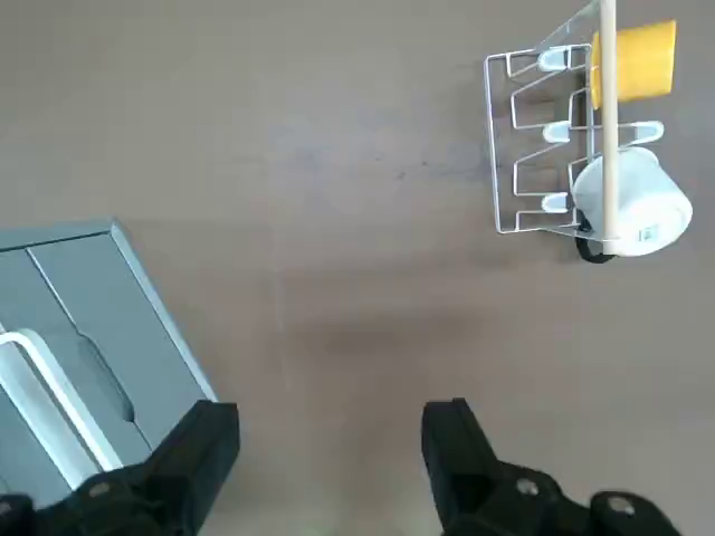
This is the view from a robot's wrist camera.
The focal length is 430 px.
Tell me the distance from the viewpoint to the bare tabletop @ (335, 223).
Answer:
58.8 centimetres
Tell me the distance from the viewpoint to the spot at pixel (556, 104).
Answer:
55.7 centimetres
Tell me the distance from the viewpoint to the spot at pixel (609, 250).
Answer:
43.8 centimetres
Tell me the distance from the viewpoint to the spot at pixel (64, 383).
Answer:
35.7 centimetres
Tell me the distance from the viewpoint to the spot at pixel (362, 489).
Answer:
66.7 centimetres
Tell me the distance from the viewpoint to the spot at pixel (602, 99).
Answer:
40.2 centimetres
